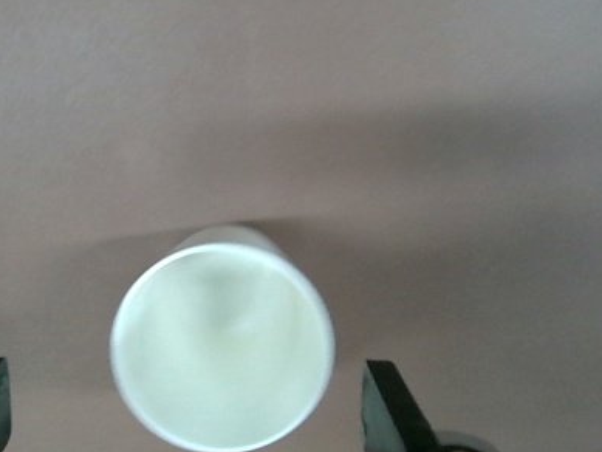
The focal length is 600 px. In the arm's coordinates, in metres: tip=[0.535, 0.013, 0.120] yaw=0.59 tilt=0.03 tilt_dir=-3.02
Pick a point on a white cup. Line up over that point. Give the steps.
White cup: at (223, 341)
Where the gripper would land: (210, 276)
Error right in the image ≈ 0.005 m
Error up in the image ≈ -0.031 m
Image right, in the arm's axes = (cos(yaw), sin(yaw)) = (cos(0.59), sin(0.59)) = (0.831, 0.556)
Image up, in the arm's axes = (-sin(yaw), cos(yaw)) = (-0.556, 0.831)
Move = error right × image right + error up × image up = 0.005 × (0.831, 0.556) + (-0.031) × (-0.556, 0.831) = (0.021, -0.023) m
Target = tip + move = (0.535, 0.013) + (0.021, -0.023) = (0.556, -0.010) m
Distance to move = √(0.021² + (-0.023)²) = 0.031 m
Lined up before moving (within 0.02 m)? 0.031 ≥ 0.02, so no
